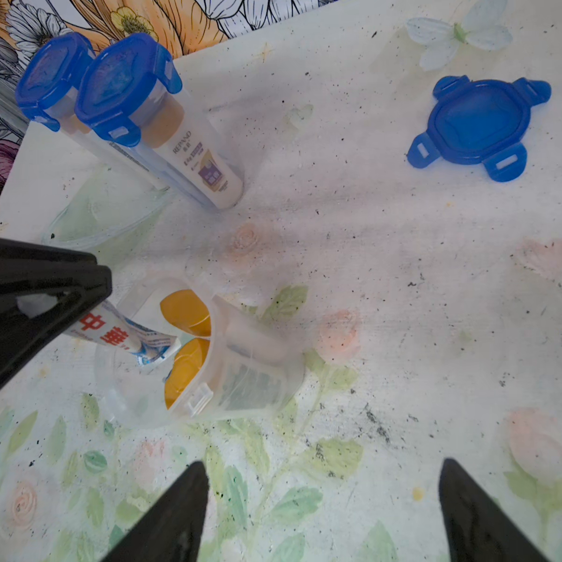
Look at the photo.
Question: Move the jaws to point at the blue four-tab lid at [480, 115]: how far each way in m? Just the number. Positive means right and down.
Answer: [0.147, -0.095]

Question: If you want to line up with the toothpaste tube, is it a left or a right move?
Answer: left

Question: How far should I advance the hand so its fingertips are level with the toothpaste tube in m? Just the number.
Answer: 0.073

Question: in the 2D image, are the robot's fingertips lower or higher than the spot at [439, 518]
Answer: higher

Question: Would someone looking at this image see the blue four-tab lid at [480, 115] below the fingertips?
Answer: no

